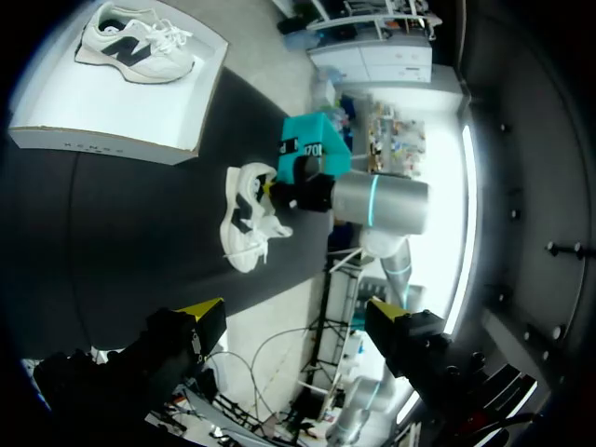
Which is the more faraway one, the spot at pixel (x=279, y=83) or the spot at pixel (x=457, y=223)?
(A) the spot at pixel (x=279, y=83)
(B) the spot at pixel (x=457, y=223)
B
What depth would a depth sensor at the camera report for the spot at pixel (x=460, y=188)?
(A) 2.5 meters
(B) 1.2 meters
A
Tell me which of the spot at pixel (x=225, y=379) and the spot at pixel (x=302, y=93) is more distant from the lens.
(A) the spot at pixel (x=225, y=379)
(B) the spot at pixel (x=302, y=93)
B
